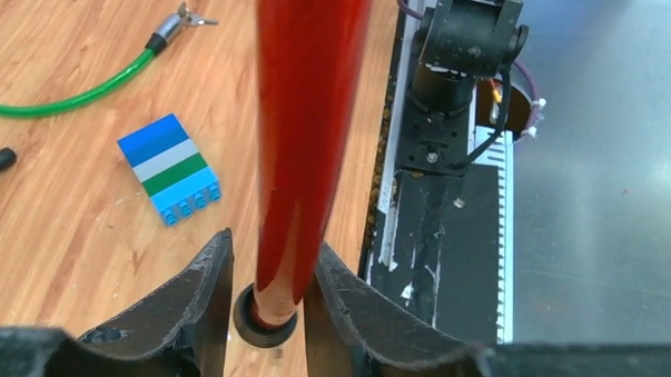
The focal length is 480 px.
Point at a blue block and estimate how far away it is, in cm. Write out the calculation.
Pixel: (164, 134)
Edge pixels: (124, 154), (180, 126)
Apparent size = √((180 - 124)² + (154 - 126)²) = 63 px
Real size ≈ 6.2 cm
Depth = focal length · real size / apparent size = 480 · 6.2 / 63 = 47.2 cm
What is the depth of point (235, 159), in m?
0.505
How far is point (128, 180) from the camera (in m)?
0.494
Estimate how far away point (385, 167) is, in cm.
50.0
